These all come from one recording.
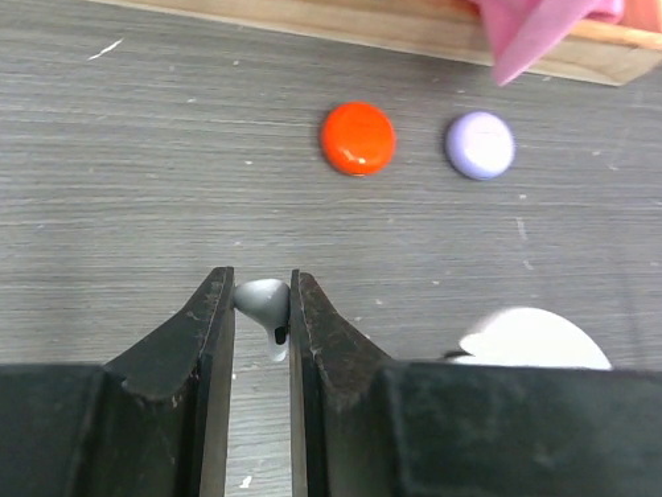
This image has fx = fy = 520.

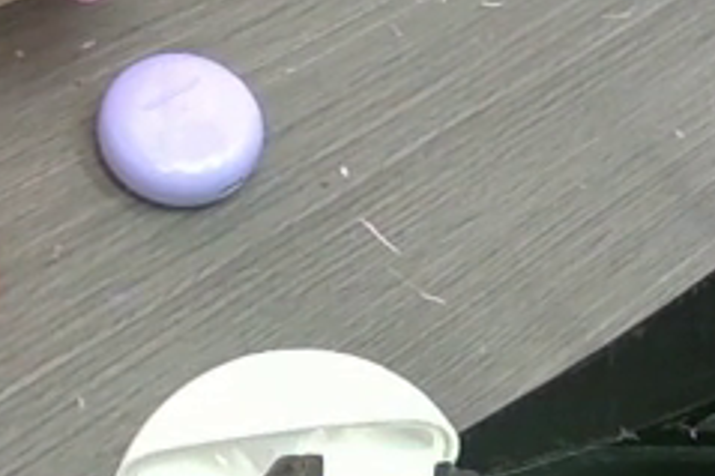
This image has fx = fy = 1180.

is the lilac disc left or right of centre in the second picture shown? left
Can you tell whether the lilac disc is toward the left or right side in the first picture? right
